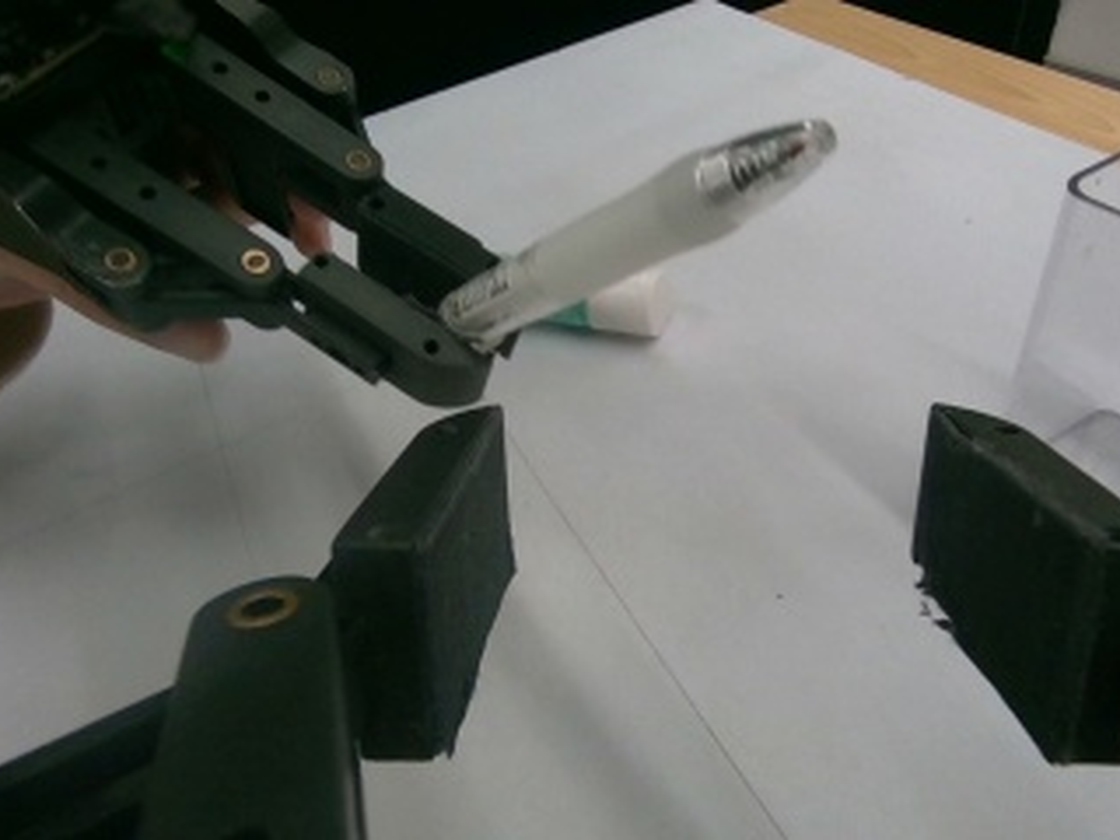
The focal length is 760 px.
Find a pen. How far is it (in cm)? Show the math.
Pixel: (659, 218)
Opposite edges: (621, 196), (658, 259)
Size in pixels = √((658 − 621)² + (259 − 196)²) = 73 px
True size ≈ 1.0 cm
Depth = focal length × true size ÷ size in pixels = 760 × 1.0 ÷ 73 = 10.4 cm
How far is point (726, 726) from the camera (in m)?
0.189
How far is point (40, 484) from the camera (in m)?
0.279
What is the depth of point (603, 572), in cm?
22.4
